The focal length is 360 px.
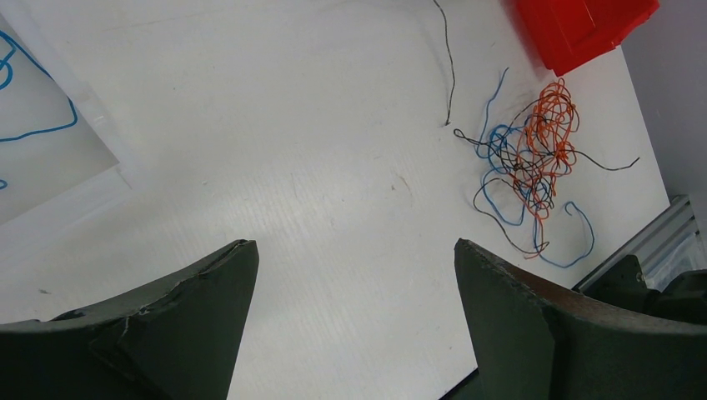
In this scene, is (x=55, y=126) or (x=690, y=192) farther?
(x=690, y=192)

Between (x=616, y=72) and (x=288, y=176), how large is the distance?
56.1 cm

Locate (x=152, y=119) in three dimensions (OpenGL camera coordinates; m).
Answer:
(-0.168, 0.068, -0.293)

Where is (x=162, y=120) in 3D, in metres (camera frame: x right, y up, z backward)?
(-0.161, 0.068, -0.296)

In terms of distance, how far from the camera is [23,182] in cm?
25.4

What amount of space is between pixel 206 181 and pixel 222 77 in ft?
0.30

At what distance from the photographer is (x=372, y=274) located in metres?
0.37

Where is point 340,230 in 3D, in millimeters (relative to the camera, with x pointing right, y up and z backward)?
(-18, -27, -356)

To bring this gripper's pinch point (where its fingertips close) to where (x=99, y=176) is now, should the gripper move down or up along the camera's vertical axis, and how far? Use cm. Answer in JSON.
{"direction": "up", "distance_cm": 3.6}

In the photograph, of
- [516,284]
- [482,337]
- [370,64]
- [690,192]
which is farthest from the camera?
[690,192]

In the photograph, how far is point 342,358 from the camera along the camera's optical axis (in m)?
0.35

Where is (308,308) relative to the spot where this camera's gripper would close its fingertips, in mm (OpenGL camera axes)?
(-45, -80, -188)

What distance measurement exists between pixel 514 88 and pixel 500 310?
44.2 centimetres

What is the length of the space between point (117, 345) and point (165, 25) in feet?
1.04

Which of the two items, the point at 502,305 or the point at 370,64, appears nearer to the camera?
the point at 502,305

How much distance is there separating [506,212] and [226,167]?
13.02 inches

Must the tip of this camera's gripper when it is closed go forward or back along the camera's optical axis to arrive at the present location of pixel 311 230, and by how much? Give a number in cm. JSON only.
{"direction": "forward", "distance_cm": 19.4}

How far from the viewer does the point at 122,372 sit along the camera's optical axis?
66 mm

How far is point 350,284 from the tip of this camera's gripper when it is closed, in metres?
0.22

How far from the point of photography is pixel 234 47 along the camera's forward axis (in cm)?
32.3

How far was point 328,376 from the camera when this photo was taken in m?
0.34

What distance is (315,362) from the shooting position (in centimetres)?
33.6

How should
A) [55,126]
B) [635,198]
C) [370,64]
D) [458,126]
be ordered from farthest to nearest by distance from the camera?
[635,198] > [458,126] > [370,64] > [55,126]

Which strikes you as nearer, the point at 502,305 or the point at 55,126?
the point at 502,305

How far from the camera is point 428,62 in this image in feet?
1.36

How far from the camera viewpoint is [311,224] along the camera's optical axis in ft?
1.13

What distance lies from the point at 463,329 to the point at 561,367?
0.36m
